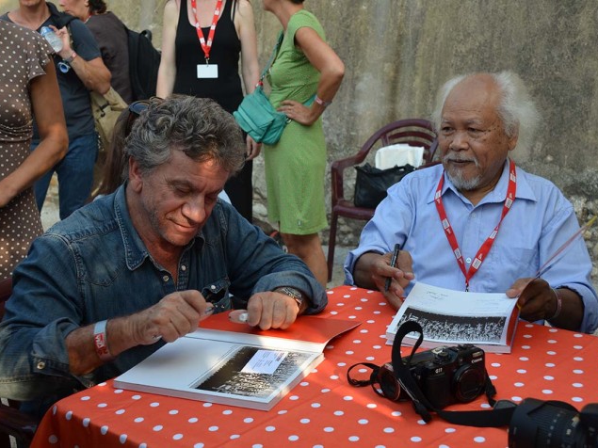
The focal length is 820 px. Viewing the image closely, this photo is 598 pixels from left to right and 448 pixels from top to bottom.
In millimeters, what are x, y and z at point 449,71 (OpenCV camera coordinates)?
(1169, -1188, 6373)

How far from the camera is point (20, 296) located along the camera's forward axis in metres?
2.22

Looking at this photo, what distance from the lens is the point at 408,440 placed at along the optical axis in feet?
5.77

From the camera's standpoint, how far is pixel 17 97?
3294 millimetres

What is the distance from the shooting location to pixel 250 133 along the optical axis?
4.86 m

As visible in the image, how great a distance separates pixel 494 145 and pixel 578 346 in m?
1.03

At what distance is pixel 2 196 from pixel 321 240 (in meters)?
4.15

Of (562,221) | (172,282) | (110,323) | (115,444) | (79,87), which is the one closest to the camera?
(115,444)

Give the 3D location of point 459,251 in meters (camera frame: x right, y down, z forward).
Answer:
(0.60, 0.10, 3.07)

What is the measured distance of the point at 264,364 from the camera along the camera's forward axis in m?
2.13

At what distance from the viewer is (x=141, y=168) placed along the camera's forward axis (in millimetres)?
2456

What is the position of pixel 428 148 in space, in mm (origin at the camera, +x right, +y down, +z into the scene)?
(992, -579, 6265)

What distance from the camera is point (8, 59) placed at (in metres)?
3.28

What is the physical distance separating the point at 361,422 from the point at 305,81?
340cm

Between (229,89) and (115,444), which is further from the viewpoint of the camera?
(229,89)

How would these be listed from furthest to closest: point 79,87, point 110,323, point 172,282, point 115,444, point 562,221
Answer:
point 79,87, point 562,221, point 172,282, point 110,323, point 115,444

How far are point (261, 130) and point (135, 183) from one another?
242cm

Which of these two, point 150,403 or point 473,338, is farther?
point 473,338

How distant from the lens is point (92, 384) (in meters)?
2.31

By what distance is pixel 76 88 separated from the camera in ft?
16.7

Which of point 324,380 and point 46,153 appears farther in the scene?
point 46,153

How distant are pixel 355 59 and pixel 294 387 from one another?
5079 millimetres

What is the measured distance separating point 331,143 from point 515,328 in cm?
471
